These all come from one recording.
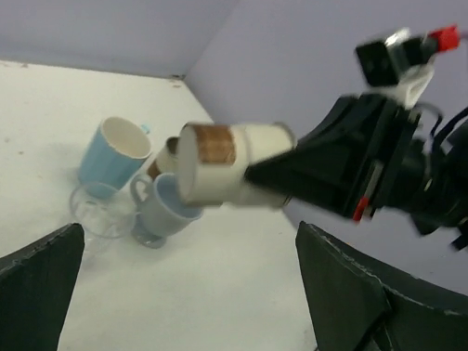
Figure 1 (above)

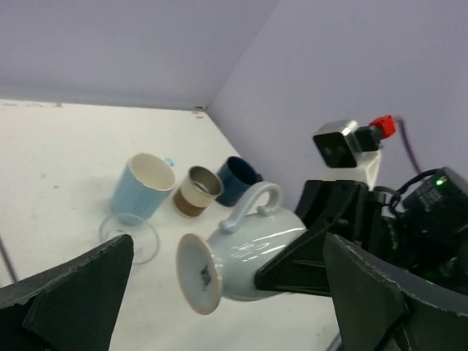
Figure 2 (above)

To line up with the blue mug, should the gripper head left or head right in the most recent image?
left
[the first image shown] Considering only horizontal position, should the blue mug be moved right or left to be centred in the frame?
right
